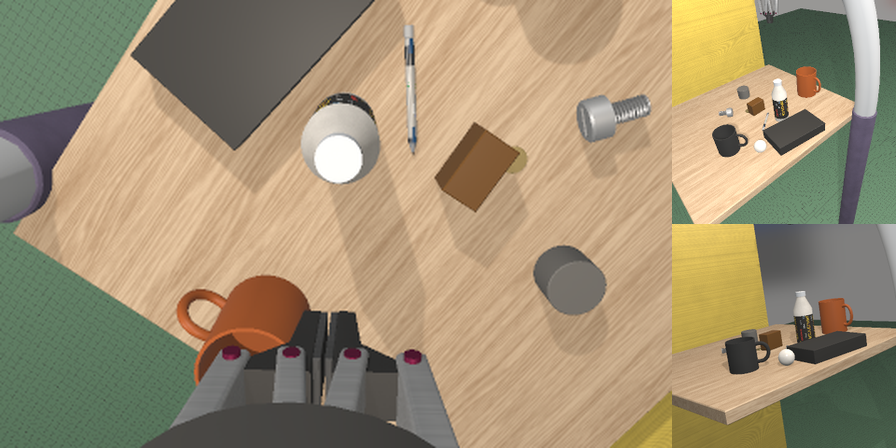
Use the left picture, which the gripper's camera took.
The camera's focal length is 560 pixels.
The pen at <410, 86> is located 14 inches from the end effector's fingertips.
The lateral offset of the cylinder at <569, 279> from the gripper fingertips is 8 inches to the right.
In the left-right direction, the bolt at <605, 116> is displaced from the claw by 8 inches to the right.
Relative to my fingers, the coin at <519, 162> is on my right.
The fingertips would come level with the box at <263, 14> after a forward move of 13 inches.
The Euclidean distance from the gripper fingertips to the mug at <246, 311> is 13 inches.
